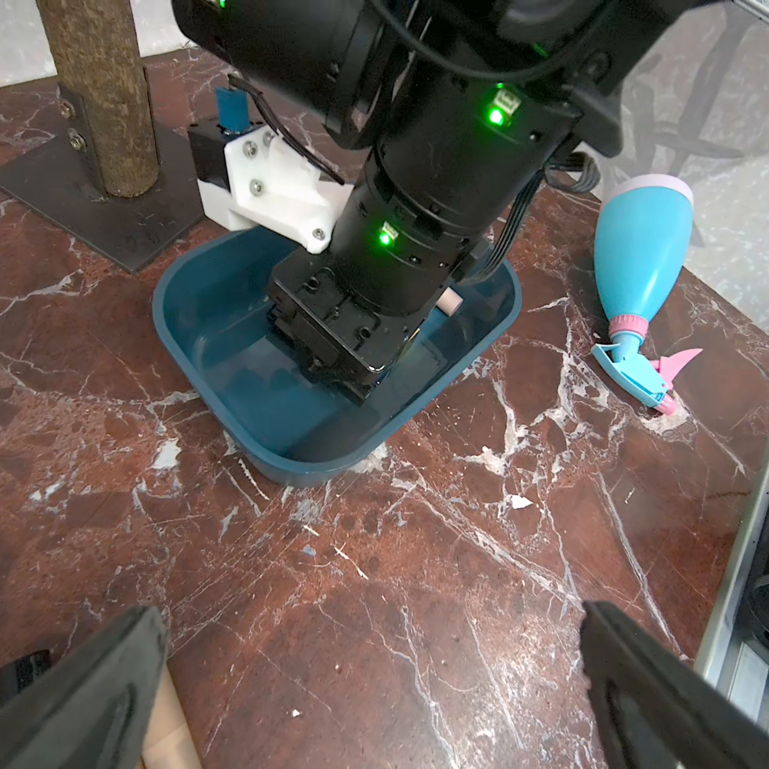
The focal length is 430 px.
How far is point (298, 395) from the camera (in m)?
0.314
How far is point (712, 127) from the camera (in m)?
0.495
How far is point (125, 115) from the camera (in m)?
0.312
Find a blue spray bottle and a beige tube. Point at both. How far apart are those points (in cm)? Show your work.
Blue spray bottle: pixel (646, 209), depth ≈ 41.2 cm
Beige tube: pixel (168, 738), depth ≈ 19.8 cm
Difference in the image plane ≈ 47.3 cm
Depth difference = 41.2 − 19.8 = 21.4 cm
Distance = √(difference in the image plane² + depth difference²) = √(47.3² + 21.4²) = 51.9 cm
